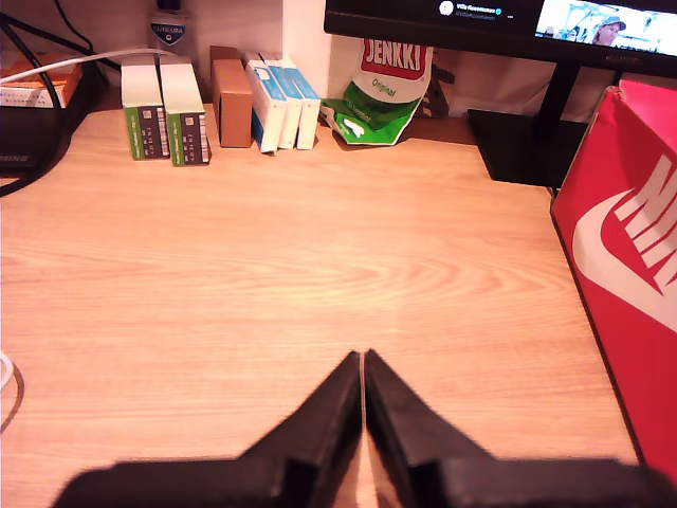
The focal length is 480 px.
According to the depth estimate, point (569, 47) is 44 cm from the camera.
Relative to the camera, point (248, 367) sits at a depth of 26 cm.
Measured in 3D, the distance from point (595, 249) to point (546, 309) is 5 cm.
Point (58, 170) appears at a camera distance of 40 cm.
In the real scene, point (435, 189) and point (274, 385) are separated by 27 cm, point to point.
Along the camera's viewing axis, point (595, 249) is 34 cm out.
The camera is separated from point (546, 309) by 33 cm.
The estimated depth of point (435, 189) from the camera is 45 cm.
